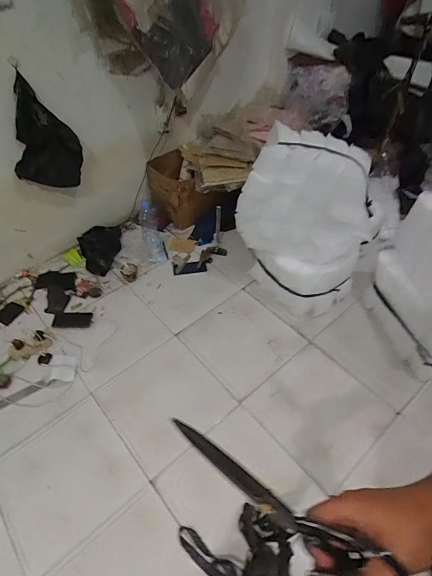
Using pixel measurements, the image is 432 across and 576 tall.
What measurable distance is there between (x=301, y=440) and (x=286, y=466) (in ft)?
0.367

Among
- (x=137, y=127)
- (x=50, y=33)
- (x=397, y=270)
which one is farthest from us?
(x=137, y=127)

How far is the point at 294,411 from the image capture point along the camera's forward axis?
1.265 metres

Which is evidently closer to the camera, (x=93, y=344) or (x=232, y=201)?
(x=93, y=344)

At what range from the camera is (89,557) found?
3.138ft

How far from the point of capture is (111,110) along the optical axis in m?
1.463

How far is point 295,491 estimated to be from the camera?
1073 mm

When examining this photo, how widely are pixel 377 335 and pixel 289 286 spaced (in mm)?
405

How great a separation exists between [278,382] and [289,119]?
1.247 metres

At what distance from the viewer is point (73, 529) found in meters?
1.004

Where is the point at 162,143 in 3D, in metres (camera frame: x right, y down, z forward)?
(-0.273, -0.726, 1.754)

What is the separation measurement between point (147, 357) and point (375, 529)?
3.759ft

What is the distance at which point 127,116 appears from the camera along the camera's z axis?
1.513 m

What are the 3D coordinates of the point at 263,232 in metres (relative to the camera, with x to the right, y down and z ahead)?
(0.176, -0.209, 1.318)

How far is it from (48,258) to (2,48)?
2.834 feet

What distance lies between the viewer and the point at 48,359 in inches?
53.27

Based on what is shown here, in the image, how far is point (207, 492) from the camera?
106.8cm

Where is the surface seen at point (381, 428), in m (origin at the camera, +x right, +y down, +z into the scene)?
(0.582, 0.495, 1.230)

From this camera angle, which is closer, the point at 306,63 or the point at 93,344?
the point at 93,344

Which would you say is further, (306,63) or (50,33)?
(306,63)

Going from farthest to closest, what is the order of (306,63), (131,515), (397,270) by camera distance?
(306,63) > (397,270) > (131,515)

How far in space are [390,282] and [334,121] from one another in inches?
36.49

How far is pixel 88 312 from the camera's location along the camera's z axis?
149.8cm
